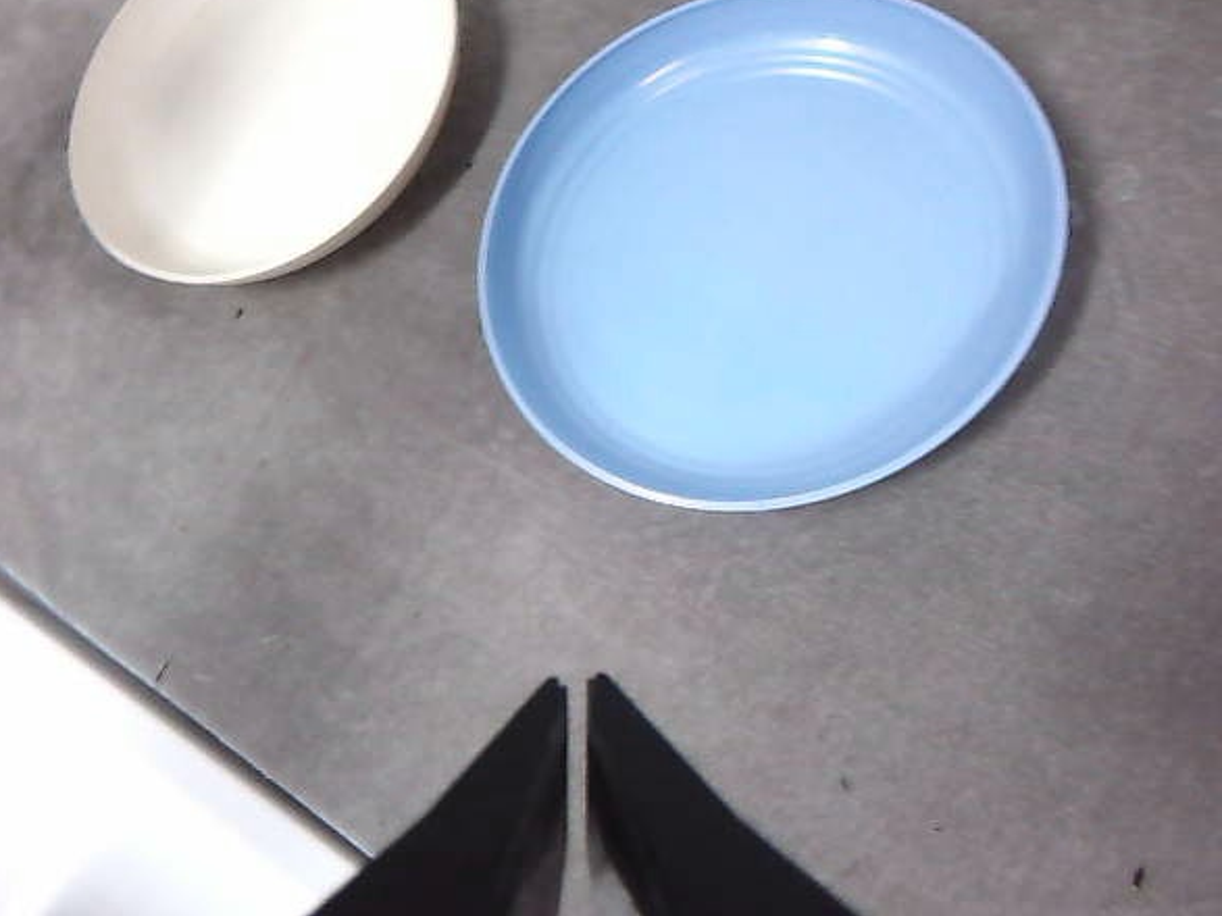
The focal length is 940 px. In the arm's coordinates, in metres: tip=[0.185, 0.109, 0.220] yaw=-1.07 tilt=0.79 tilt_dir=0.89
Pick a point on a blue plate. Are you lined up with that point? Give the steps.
Blue plate: at (773, 242)
Spot straight below the gripper: (791, 776)
Error right in the image ≈ 0.008 m
Error up in the image ≈ 0.186 m
Image right, in the arm's axes = (cos(yaw), sin(yaw)) = (cos(-1.07), sin(-1.07)) = (0.480, -0.877)
Image up, in the arm's axes = (-sin(yaw), cos(yaw)) = (0.877, 0.480)
Move = error right × image right + error up × image up = 0.008 × (0.480, -0.877) + 0.186 × (0.877, 0.480) = (0.167, 0.082) m
New position = tip + move = (0.185, 0.109) + (0.167, 0.082) = (0.352, 0.191) m
Length of the move = √(0.167² + 0.082²) = 0.186 m
Lined up (within 0.02 m)? 0.186 ≥ 0.02, so no
